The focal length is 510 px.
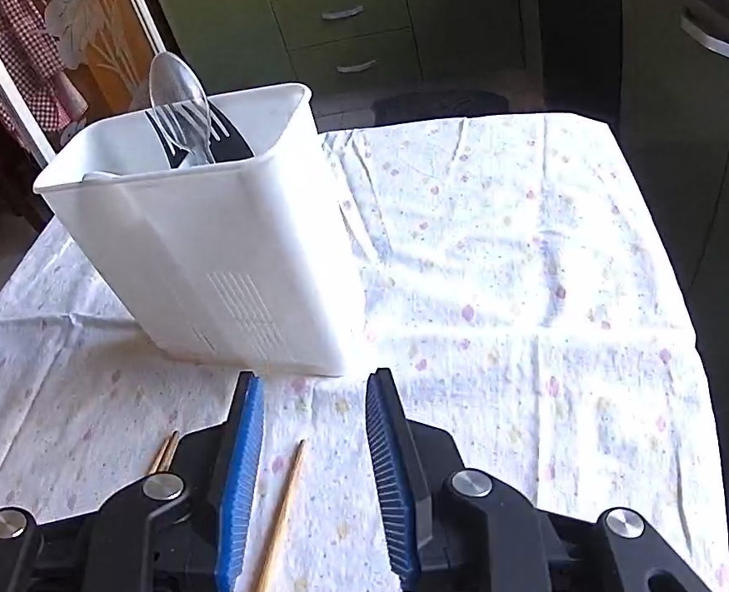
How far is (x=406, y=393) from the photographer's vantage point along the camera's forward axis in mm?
280

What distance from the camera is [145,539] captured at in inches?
2.56

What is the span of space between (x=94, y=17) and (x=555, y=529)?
1682mm

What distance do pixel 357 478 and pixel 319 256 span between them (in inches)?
4.61

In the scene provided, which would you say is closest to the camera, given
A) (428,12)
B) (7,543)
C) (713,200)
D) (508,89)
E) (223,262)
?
(7,543)

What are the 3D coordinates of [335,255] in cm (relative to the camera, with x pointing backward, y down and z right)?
(-25.4, -2.0, -1.4)

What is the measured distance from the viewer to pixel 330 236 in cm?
24.5

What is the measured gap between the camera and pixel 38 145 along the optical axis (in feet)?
3.288

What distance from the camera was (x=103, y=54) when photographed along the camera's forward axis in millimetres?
1290

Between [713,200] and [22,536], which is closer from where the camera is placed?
[22,536]

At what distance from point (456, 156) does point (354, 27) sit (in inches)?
59.10

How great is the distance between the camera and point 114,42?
4.399 ft

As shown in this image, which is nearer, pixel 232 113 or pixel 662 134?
pixel 232 113

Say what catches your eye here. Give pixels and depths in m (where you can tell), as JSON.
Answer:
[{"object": "bin", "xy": [220, 250], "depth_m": 0.222}, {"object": "clear spoon", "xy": [182, 100]}]

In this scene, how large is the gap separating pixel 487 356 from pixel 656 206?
0.754 meters

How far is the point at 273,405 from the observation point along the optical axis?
0.290 metres

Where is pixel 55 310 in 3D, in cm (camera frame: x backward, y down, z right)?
(-39.7, 1.6, -27.3)

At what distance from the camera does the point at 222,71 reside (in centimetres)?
179.0
